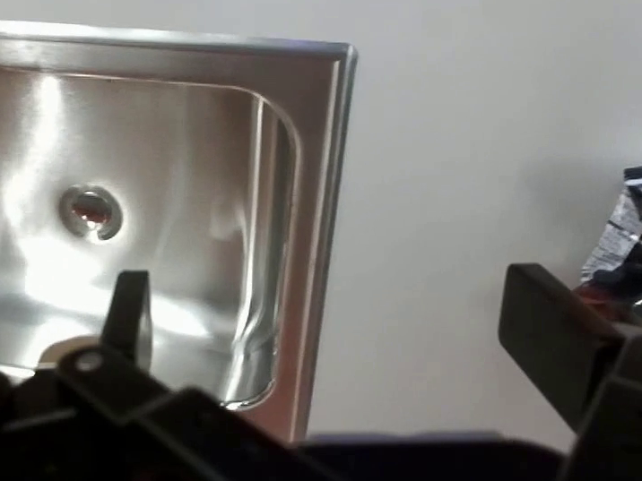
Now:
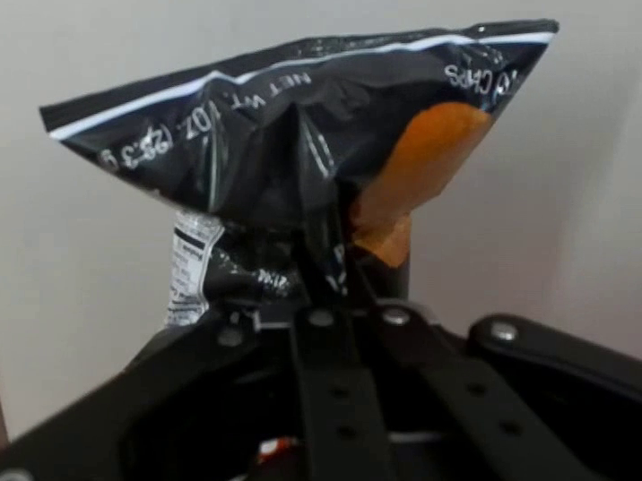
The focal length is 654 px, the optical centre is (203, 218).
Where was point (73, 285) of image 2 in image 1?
[382, 322]
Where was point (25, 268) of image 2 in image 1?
[355, 310]
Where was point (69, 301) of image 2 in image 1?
[376, 331]
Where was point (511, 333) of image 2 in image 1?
on the gripper
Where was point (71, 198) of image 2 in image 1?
[398, 276]
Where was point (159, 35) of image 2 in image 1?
[481, 201]
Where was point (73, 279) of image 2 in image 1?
[383, 319]
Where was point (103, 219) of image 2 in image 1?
[414, 289]
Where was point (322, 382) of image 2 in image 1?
on the gripper
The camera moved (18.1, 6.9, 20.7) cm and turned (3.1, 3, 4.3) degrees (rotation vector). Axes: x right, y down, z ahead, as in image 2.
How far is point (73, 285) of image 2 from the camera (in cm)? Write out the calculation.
Match in image 1: (382, 322)
Lens distortion: small
With the camera's turn undone = (382, 322) rotated by (-3.1, -3, -4.3) degrees = (356, 345)
Disparity in x = 356 - 73 = 283 px
Pixels from centre = 356 - 203 = 153 px
Depth = (focal length × move right - pixels from centre × move ahead) / disparity = (654 × 18.1 - 153 × 20.7) / 283 = (11837.4 - 3167.1) / 283 = 8670.3 / 283 = 30.6 cm
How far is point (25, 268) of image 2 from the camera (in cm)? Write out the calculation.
Match in image 1: (355, 310)
Lens distortion: small
With the camera's turn undone = (355, 310) rotated by (-3.1, -3, -4.3) degrees = (328, 335)
Disparity in x = 328 - 25 = 303 px
Pixels from centre = 328 - 203 = 125 px
Depth = (focal length × move right - pixels from centre × move ahead) / disparity = (654 × 18.1 - 125 × 20.7) / 303 = (11837.4 - 2587.5) / 303 = 9249.9 / 303 = 30.5 cm
